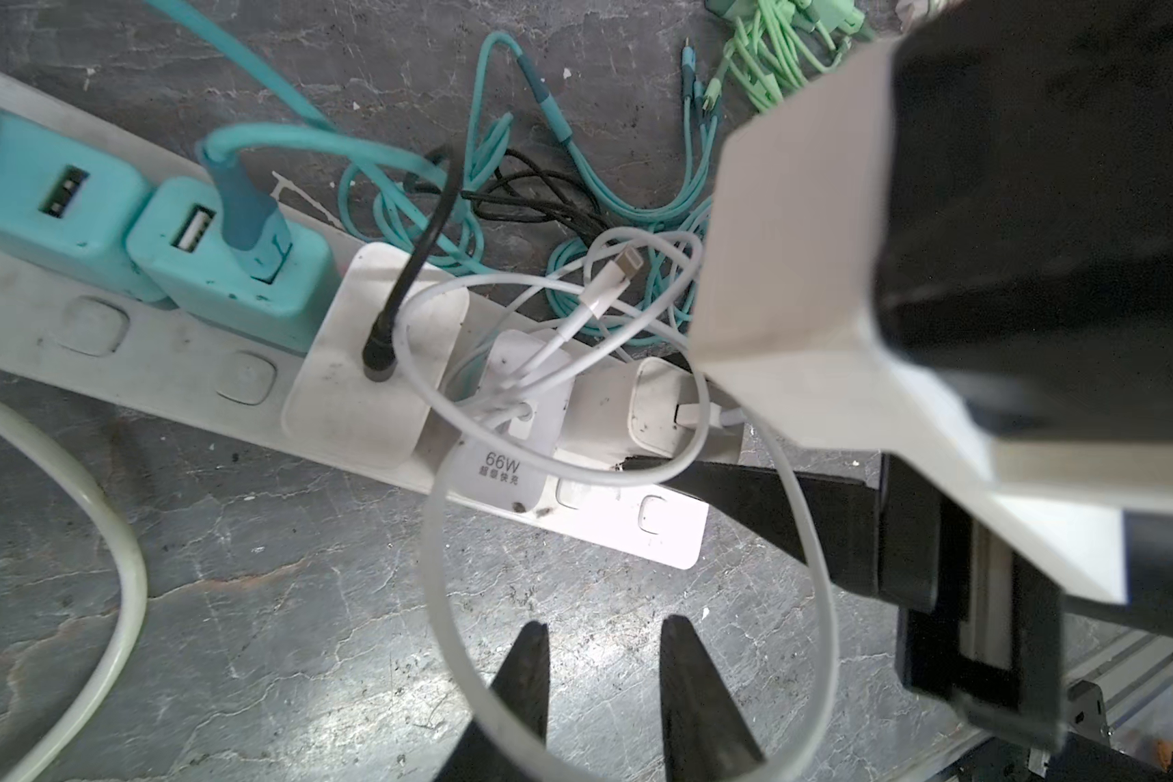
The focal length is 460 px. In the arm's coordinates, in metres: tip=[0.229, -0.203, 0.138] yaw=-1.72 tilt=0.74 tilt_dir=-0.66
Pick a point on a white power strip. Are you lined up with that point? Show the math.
White power strip: pixel (163, 363)
Spot straight below the gripper: (487, 554)
Error right in the picture ~ -0.111 m
Error up in the picture ~ 0.067 m
Picture right, in the arm's axes = (cos(yaw), sin(yaw)) = (cos(-1.72), sin(-1.72)) = (-0.149, -0.989)
Picture up, in the arm's axes = (-sin(yaw), cos(yaw)) = (0.989, -0.149)
Move = error right * picture right + error up * picture up = -0.111 * (-0.149, -0.989) + 0.067 * (0.989, -0.149) = (0.083, 0.100) m
Goal = tip + move = (0.229, -0.203) + (0.083, 0.100) = (0.312, -0.103) m
Distance to move = sqrt(0.083**2 + 0.100**2) = 0.130 m
Lined up (within 0.02 m)? 0.130 >= 0.02, so no
